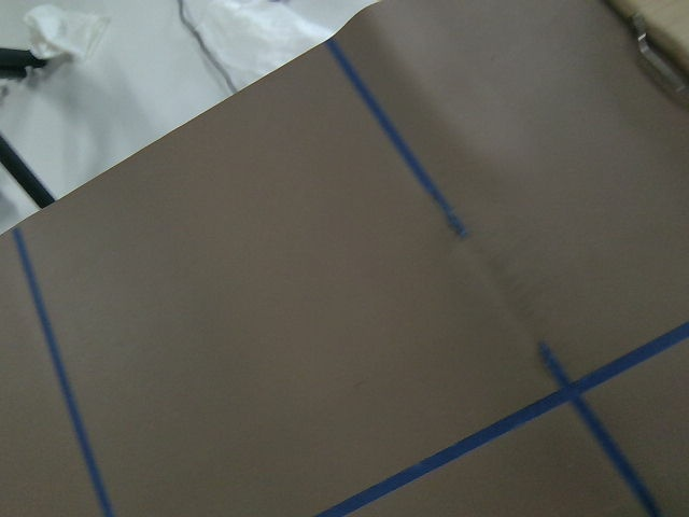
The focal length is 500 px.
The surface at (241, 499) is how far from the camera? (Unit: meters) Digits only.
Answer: 0.416
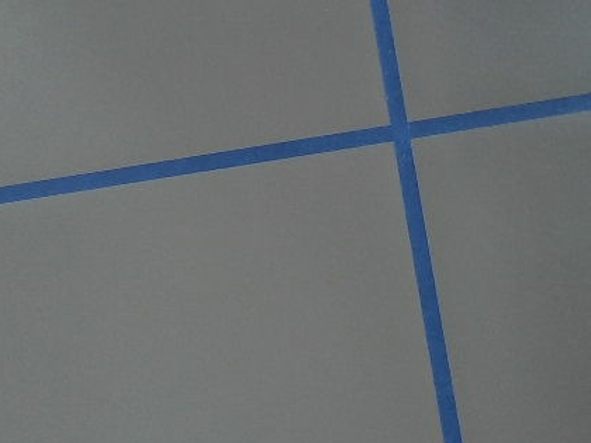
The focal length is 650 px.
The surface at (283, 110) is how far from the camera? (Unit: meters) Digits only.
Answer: 0.381
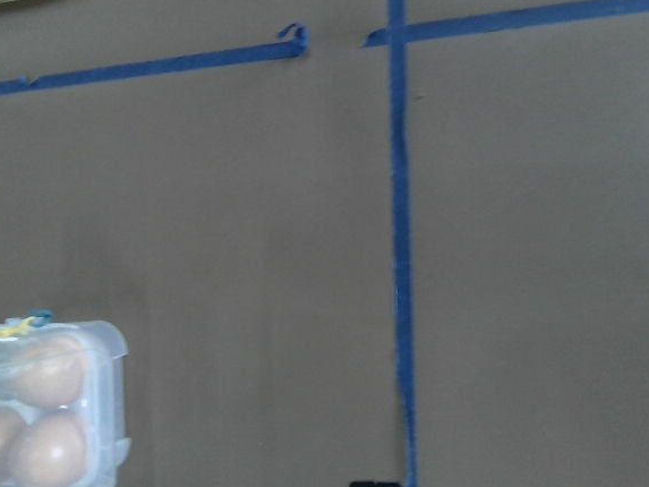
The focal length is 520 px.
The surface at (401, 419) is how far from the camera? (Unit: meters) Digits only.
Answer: 0.290
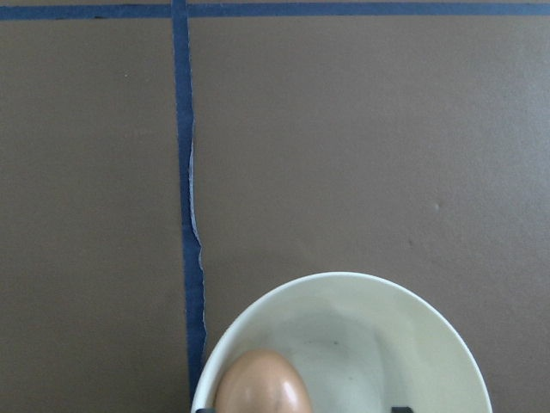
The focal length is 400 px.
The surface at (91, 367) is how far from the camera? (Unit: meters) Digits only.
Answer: 0.196
